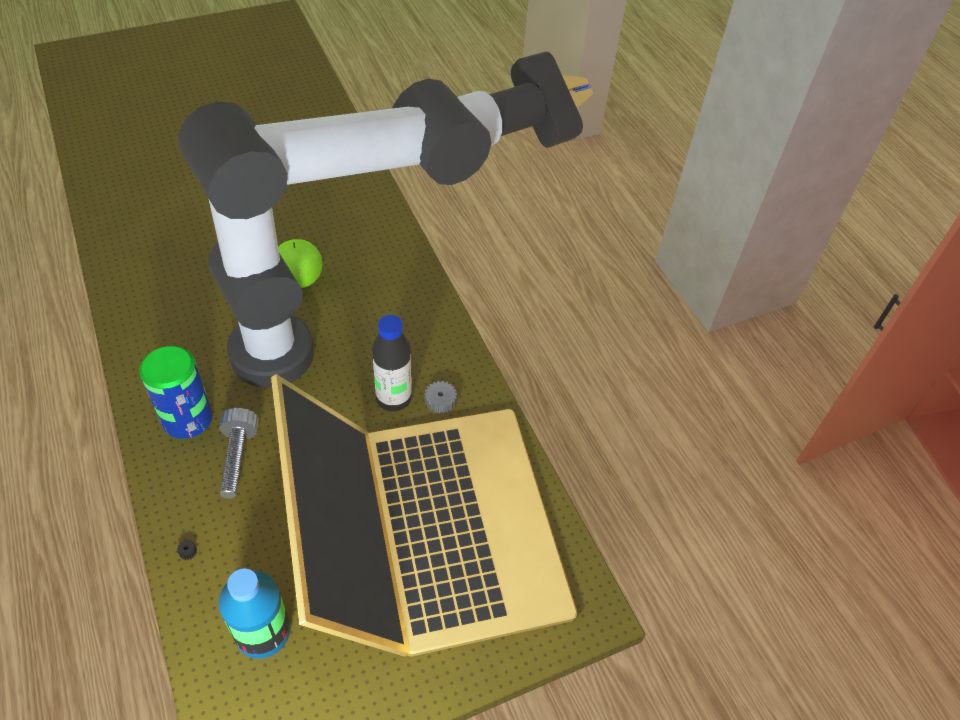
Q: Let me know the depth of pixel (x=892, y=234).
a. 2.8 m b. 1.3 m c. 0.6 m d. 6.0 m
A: a
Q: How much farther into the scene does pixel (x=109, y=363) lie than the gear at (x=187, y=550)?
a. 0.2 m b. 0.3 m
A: a
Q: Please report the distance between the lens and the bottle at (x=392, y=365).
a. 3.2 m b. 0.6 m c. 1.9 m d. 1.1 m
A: d
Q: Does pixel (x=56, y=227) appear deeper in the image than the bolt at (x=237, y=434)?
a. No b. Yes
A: b
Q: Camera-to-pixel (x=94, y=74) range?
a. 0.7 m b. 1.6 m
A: b
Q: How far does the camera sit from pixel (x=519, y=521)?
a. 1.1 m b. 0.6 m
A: a
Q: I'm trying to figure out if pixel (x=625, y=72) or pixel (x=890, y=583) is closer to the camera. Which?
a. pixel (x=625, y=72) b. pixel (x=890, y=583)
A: b
